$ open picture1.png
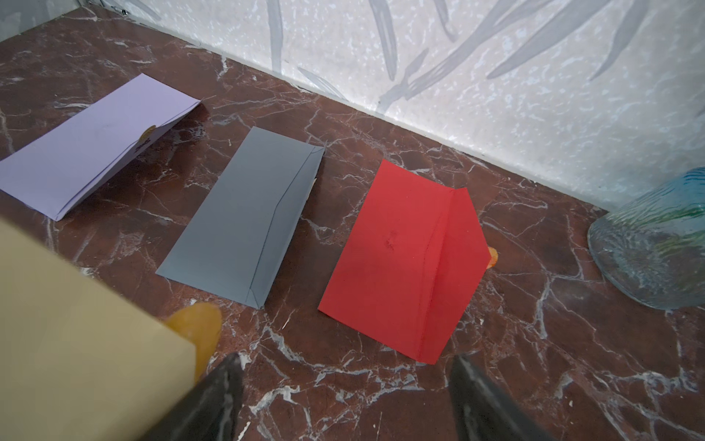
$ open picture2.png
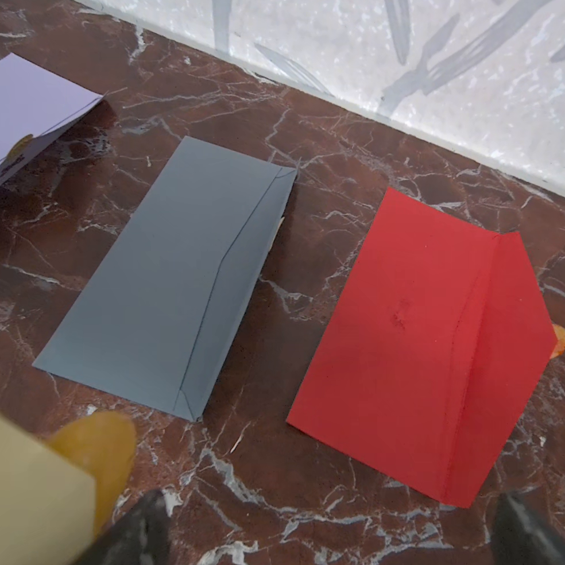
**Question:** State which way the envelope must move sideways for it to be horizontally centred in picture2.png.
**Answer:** right

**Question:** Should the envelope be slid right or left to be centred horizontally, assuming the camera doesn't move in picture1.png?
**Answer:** right

